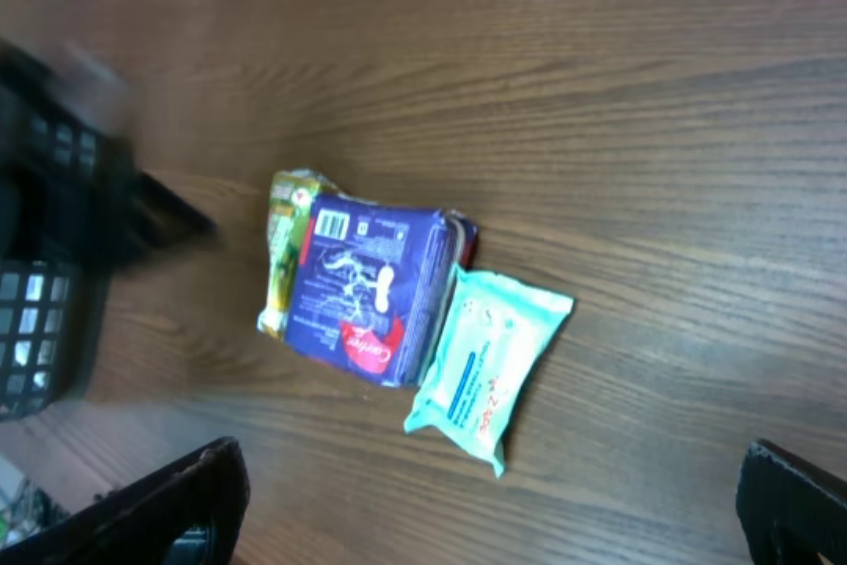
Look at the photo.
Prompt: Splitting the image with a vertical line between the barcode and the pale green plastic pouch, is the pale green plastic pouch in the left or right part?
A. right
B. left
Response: A.

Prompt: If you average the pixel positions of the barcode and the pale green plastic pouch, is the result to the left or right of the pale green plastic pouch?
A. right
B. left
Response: B.

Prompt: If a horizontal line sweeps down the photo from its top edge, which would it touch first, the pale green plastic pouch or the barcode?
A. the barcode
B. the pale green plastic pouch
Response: A.

